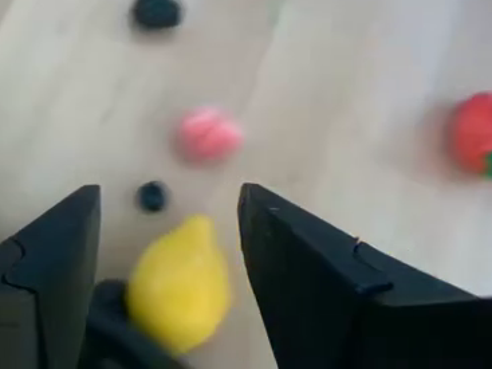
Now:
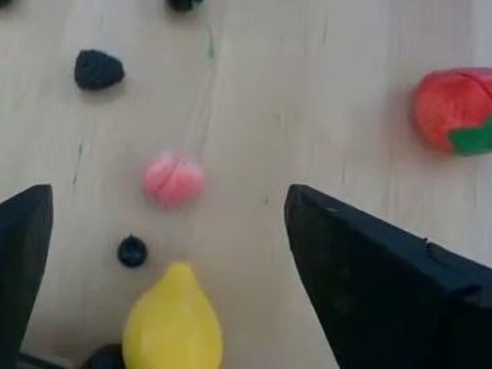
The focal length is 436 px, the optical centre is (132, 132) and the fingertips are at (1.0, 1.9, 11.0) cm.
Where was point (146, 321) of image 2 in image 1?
[158, 266]
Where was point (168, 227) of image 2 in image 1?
[194, 180]
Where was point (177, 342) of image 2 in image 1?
[186, 291]
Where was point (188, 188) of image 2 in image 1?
[222, 148]
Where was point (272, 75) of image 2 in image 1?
[326, 57]
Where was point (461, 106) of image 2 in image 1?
out of view
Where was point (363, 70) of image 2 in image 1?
[414, 75]
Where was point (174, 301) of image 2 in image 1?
[189, 252]
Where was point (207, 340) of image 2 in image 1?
[214, 295]
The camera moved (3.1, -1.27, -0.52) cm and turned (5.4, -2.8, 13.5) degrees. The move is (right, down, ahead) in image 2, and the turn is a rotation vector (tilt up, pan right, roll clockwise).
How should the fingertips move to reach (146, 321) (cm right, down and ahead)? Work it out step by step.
Match in image 1: (158, 266)
Lens distortion: small
Corrected for the turn = (158, 266) rotated by (-5.4, 2.8, -13.5) degrees = (217, 300)
Disparity in x = 217 − 146 = 71 px
Pixels from centre = 217 − 132 = 85 px
Depth = (focal length × move right − pixels from centre × move ahead) ÷ disparity = (436 × 3.1 − 85 × (-0.52)) ÷ 71 = (1351.6 − (-44.2)) ÷ 71 = 1395.8 ÷ 71 = 19.7 cm
Right of the camera = (x − centre x) × depth ÷ focal length = (146 − 132) × 19.7 ÷ 436 = 0.6 cm
Down from the camera = (y − centre y) × depth ÷ focal length = (321 − 132) × 19.7 ÷ 436 = 8.5 cm
Offset = (right, down, depth) − fingertips = (0.6, 8.5, 19.7) − (1.0, 1.9, 11.0) = (-0.4, 6.6, 8.7) cm
Would closing now pinch that exact spot? no
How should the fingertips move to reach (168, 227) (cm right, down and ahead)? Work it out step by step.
Match in image 1: (194, 180)
Lens distortion: small
Corrected for the turn = (194, 180) rotated by (-5.4, 2.8, -13.5) degrees = (231, 204)
Disparity in x = 231 − 168 = 63 px
Pixels from centre = 231 − 132 = 99 px
Depth = (focal length × move right − pixels from centre × move ahead) ÷ disparity = (436 × 3.1 − 99 × (-0.52)) ÷ 63 = (1351.6 − (-51.48)) ÷ 63 = 1403.08 ÷ 63 = 22.3 cm
Right of the camera = (x − centre x) × depth ÷ focal length = (168 − 132) × 22.3 ÷ 436 = 1.8 cm
Down from the camera = (y − centre y) × depth ÷ focal length = (227 − 132) × 22.3 ÷ 436 = 4.9 cm
Offset = (right, down, depth) − fingertips = (1.8, 4.9, 22.3) − (1.0, 1.9, 11.0) = (0.8, 3.0, 11.3) cm
Would closing now pinch that exact spot? no
